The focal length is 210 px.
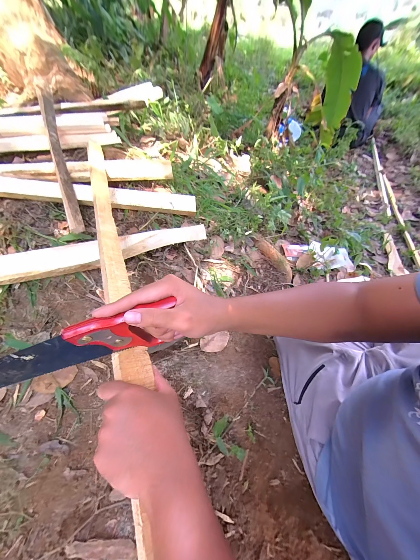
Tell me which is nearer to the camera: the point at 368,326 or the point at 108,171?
the point at 368,326

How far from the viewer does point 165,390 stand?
1.033ft

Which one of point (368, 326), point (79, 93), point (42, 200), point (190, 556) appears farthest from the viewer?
point (79, 93)

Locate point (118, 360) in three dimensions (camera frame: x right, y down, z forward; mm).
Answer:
(-136, 120, 321)

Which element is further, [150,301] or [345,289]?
[345,289]

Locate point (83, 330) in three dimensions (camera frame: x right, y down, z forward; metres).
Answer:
(-0.148, 0.059, 0.251)

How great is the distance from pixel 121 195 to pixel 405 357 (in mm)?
816

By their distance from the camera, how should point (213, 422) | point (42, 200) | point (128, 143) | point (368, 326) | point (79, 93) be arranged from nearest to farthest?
1. point (368, 326)
2. point (213, 422)
3. point (42, 200)
4. point (128, 143)
5. point (79, 93)

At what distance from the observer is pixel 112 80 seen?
1101mm

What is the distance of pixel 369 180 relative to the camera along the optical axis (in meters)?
1.668

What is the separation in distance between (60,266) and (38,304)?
105 mm

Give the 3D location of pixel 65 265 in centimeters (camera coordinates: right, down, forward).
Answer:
(-35.6, -3.7, 52.8)

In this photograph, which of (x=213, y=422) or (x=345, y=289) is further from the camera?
(x=213, y=422)

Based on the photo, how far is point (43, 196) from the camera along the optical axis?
0.607 metres

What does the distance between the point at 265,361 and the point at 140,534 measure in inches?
18.18

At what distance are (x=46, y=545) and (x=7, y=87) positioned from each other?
173.8 centimetres

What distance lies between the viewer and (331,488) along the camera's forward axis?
370 mm

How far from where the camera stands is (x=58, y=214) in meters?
0.603

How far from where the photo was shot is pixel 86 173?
63.1 cm

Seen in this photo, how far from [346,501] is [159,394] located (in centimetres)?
31.0

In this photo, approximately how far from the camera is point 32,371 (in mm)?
286

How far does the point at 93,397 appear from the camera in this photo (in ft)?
1.462

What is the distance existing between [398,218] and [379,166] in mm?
667
